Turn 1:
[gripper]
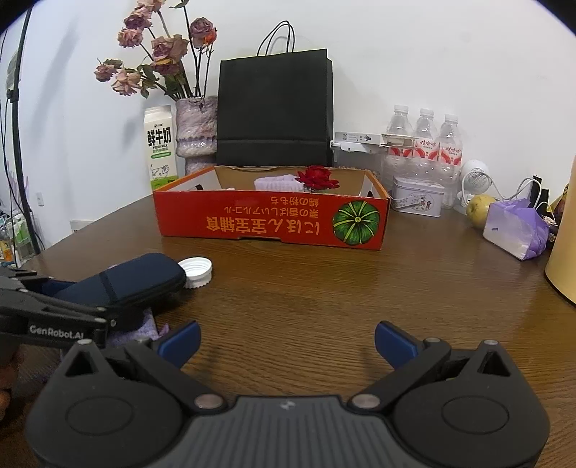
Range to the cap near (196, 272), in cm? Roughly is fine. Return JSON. {"answer_cm": 25}
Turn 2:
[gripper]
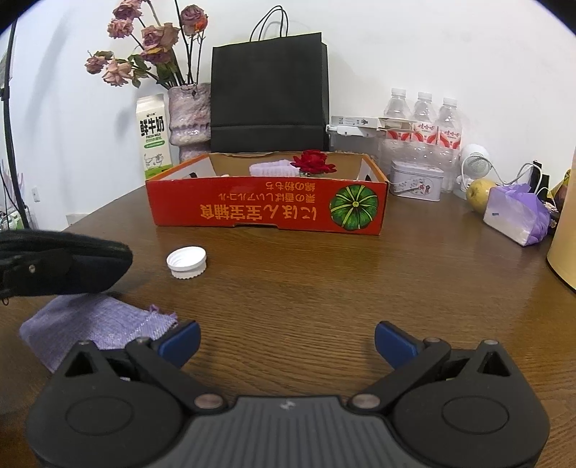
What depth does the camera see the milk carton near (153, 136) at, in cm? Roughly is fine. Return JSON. {"answer_cm": 52}
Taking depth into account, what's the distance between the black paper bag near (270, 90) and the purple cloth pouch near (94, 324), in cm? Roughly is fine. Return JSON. {"answer_cm": 50}
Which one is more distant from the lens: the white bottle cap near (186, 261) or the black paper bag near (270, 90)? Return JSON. {"answer": "black paper bag"}
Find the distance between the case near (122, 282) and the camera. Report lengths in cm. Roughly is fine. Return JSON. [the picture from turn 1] {"answer_cm": 19}
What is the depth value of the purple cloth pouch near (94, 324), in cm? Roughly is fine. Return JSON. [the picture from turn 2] {"answer_cm": 18}
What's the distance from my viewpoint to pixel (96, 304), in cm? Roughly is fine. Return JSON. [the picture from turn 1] {"answer_cm": 16}
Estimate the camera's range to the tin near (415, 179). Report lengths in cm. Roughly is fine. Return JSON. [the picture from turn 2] {"answer_cm": 45}
